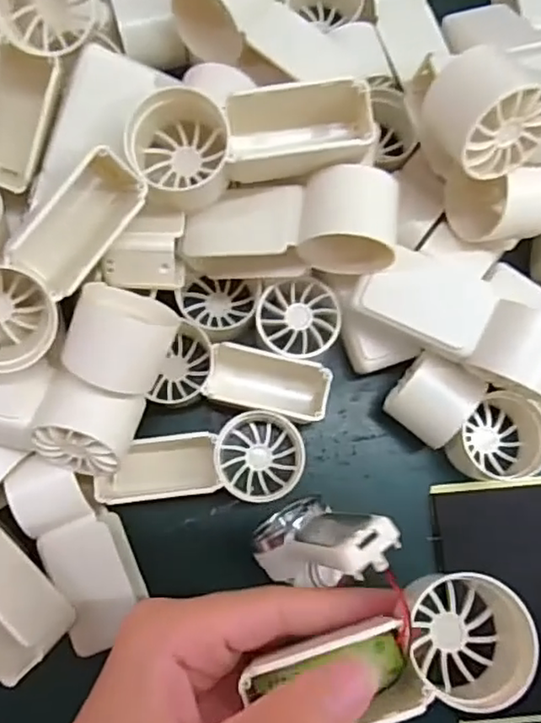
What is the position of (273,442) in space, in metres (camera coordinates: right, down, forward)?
(0.001, 0.040, 0.308)

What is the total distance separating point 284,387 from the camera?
0.314 meters

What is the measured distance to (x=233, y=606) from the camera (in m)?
0.211

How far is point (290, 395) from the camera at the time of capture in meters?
0.313

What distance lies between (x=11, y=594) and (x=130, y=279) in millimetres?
133

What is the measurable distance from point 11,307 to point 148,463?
0.347 feet

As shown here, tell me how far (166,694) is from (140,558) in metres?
0.110

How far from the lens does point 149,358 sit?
0.253 m

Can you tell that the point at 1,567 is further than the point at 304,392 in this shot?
No

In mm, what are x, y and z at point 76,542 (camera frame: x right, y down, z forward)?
(-85, 79, 272)

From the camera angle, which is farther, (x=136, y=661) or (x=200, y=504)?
(x=200, y=504)

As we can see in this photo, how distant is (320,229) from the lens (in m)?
0.255

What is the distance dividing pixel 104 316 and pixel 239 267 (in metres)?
0.071

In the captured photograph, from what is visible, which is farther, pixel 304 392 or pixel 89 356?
pixel 304 392

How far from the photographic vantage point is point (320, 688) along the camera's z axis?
0.184 metres

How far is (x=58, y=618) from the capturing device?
250 mm

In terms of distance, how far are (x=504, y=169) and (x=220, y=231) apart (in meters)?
0.118

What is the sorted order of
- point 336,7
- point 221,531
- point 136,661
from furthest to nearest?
point 336,7, point 221,531, point 136,661

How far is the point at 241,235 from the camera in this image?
0.268 meters

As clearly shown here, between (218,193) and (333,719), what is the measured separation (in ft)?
0.651

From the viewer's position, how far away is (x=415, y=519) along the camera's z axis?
309 mm

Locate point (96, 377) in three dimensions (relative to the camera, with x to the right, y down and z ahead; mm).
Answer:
(-69, 6, 245)

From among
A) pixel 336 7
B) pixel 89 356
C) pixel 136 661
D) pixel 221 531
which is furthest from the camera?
pixel 336 7
